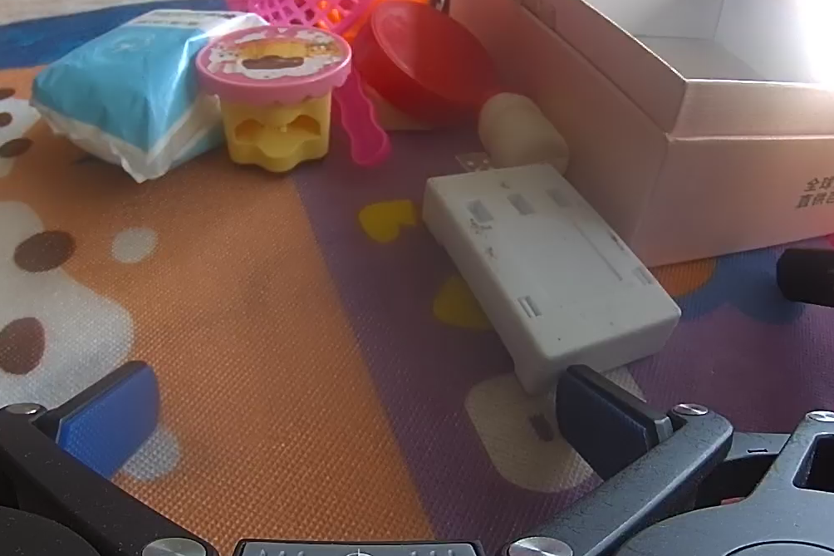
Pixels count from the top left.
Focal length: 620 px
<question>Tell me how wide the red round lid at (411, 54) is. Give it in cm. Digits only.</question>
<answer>6</answer>
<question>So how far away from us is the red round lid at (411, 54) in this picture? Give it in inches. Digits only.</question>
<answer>10</answer>
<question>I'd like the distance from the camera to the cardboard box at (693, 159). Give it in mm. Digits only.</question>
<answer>161</answer>
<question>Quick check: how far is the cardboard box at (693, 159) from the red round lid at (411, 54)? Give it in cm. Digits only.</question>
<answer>12</answer>
